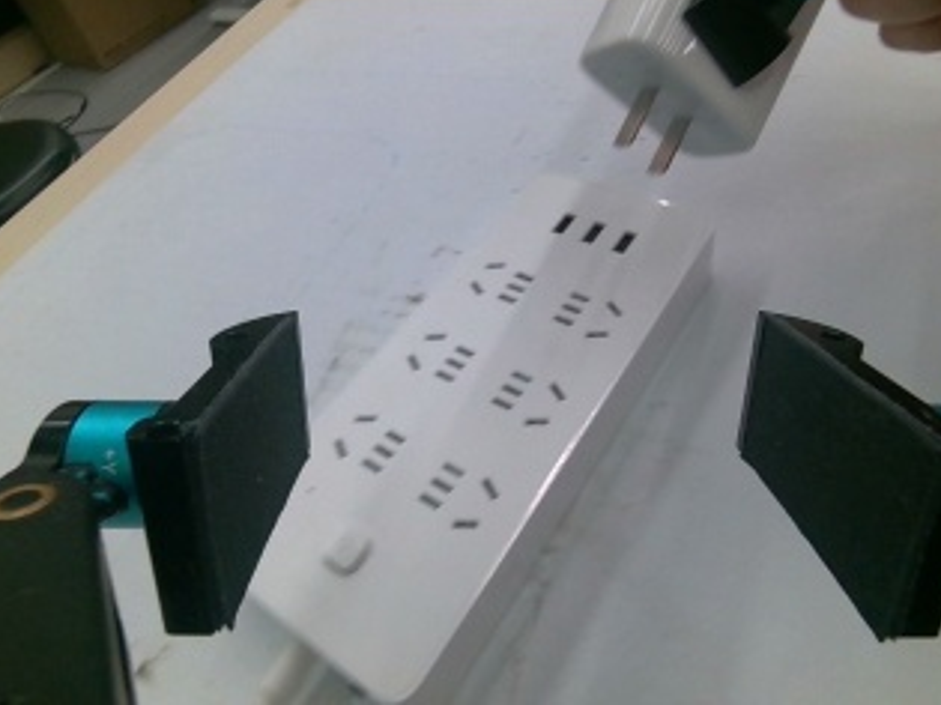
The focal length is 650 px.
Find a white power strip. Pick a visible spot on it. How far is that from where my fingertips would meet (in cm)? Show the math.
Where the fingertips would meet: at (521, 389), depth ~ 11.4 cm
White power strip: at (464, 434), depth ~ 22.1 cm
Ahead = object depth - fingertip depth = 22.1 - 11.4 = 10.7 cm
Right of the fingertips ~ -1.0 cm
Down from the fingertips ~ 2.2 cm
Distance = sqrt(ahead**2 + right**2 + down**2) = sqrt(10.7**2 + (-1.0)**2 + 2.2**2) = 11.0 cm
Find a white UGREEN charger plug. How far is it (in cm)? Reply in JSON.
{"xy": [691, 49], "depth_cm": 14.8}
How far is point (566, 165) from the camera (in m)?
0.35
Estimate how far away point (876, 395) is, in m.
0.08
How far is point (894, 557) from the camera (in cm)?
7.5
